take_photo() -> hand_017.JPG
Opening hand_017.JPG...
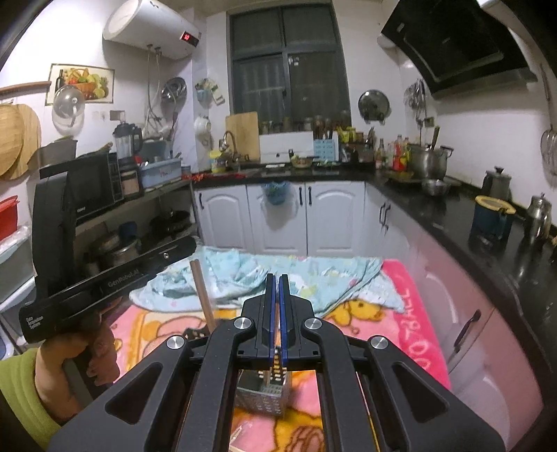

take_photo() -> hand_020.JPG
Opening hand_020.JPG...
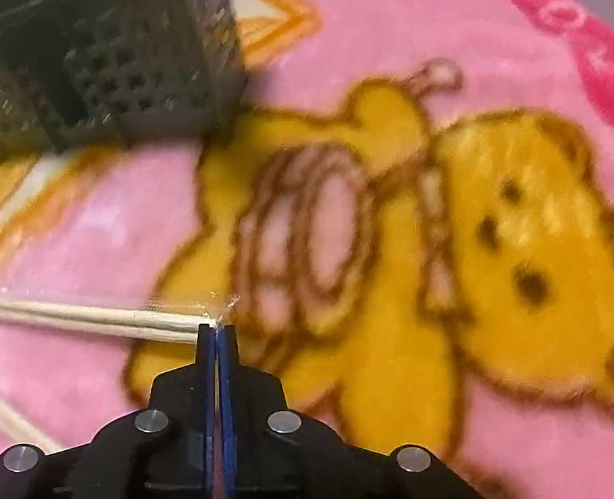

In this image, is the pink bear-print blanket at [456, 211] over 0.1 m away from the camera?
yes
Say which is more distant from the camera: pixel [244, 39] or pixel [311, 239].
pixel [244, 39]
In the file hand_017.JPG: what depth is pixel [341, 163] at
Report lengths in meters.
around 1.71 m
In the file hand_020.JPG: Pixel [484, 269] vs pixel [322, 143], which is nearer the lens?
pixel [484, 269]
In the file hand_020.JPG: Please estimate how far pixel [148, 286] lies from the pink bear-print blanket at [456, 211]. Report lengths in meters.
around 0.13 m
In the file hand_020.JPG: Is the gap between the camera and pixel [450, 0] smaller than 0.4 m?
yes
